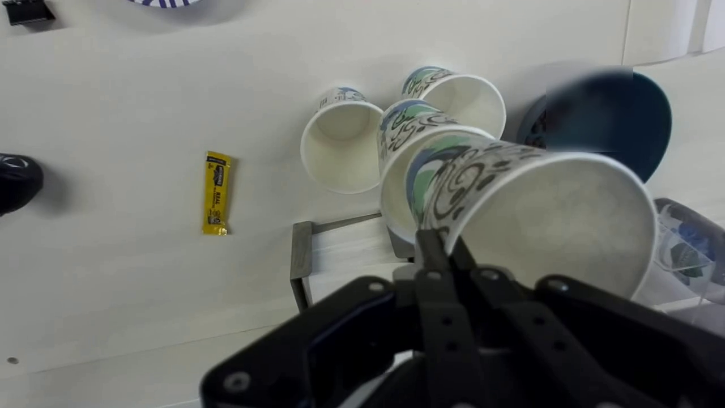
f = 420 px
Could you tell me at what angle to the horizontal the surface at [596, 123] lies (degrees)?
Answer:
2
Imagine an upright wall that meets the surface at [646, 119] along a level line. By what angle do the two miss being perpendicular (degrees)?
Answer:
61
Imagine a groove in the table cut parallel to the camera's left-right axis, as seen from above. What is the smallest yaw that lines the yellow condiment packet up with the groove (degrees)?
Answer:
77
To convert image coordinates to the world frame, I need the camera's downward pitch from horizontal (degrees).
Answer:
58
